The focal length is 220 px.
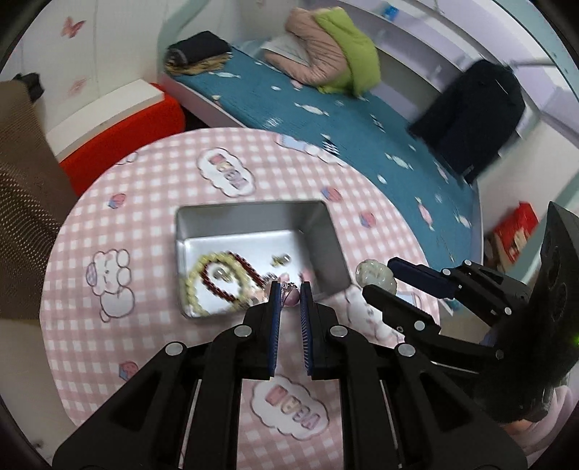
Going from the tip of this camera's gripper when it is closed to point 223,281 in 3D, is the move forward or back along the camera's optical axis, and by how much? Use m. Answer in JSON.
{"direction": "forward", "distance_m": 0.088}

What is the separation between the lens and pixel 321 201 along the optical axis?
0.724ft

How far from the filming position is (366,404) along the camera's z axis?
0.145 feet

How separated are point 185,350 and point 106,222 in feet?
0.771

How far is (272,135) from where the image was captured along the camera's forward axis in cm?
34.7

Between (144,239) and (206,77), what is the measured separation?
1052mm

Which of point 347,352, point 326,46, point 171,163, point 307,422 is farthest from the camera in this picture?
point 326,46

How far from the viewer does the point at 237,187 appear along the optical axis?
28.0 centimetres

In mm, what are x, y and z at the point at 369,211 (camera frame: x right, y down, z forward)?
(126, -33, 332)

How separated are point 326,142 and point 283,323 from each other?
0.796 meters

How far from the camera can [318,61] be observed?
3.111 feet

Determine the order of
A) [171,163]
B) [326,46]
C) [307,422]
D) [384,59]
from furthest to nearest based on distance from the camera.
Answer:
[384,59]
[326,46]
[171,163]
[307,422]

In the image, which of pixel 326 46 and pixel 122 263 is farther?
pixel 326 46

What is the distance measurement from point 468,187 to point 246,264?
165.5 centimetres

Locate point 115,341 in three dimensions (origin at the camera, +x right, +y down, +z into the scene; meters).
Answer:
(-0.176, 0.110, 0.153)

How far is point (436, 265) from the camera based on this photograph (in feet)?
2.337

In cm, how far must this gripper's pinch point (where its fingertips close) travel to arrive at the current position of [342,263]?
8.4

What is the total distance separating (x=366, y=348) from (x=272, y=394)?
0.563ft

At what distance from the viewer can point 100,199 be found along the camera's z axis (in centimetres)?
20.9

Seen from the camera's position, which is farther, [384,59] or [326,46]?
[384,59]

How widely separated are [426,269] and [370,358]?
0.112 meters

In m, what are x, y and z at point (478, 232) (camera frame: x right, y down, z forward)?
(0.996, -0.001, 0.852)

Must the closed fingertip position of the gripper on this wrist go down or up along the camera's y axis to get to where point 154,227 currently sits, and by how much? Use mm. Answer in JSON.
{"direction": "up", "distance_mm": 40}

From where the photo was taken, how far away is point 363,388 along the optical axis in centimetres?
5.0

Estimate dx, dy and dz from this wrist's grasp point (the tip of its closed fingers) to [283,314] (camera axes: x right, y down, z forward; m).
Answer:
(-0.006, 0.052, 0.095)

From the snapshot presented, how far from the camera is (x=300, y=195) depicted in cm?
30.5

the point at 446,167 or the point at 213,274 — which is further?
the point at 446,167
